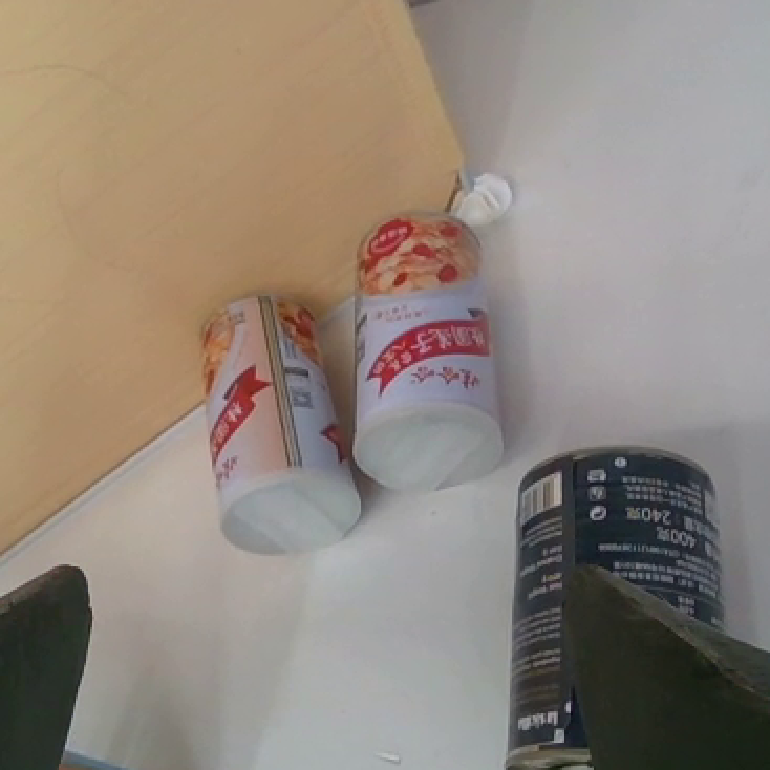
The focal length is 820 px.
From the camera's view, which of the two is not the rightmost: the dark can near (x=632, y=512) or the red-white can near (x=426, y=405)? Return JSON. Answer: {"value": "the red-white can"}
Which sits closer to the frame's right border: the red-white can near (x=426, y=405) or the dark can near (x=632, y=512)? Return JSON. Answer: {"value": "the dark can"}
